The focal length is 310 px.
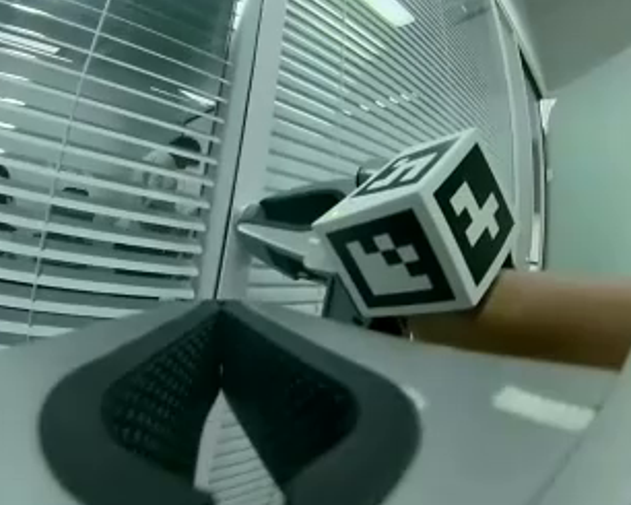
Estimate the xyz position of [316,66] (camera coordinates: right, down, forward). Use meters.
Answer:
(0.013, -0.252, 0.384)

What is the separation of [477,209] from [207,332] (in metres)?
0.13

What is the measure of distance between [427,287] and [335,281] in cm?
6.2

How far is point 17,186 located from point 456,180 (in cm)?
29.8

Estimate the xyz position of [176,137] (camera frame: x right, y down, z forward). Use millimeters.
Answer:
(-134, -109, 267)

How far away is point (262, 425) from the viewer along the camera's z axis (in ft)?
0.33

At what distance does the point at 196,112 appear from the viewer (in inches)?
10.74

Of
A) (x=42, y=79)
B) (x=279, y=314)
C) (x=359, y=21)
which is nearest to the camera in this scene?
(x=279, y=314)

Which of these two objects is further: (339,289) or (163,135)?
(163,135)

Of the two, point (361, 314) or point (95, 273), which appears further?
point (95, 273)

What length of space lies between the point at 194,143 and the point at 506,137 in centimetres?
131.8

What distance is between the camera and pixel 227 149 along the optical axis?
0.965 ft

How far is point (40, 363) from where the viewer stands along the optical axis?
5.4 centimetres

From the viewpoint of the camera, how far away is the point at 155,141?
25.3cm

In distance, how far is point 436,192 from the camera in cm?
13.1

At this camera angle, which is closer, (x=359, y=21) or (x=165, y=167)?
(x=165, y=167)

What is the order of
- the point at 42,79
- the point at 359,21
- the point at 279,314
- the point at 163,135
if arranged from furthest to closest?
1. the point at 359,21
2. the point at 163,135
3. the point at 42,79
4. the point at 279,314

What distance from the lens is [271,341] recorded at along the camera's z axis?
89 mm

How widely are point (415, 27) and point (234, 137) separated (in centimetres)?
61.4

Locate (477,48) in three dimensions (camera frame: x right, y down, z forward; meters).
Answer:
(0.642, -0.685, 0.972)

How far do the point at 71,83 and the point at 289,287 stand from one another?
0.33 m

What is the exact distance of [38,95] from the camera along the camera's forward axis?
0.549ft

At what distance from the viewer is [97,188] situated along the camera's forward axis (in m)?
0.23
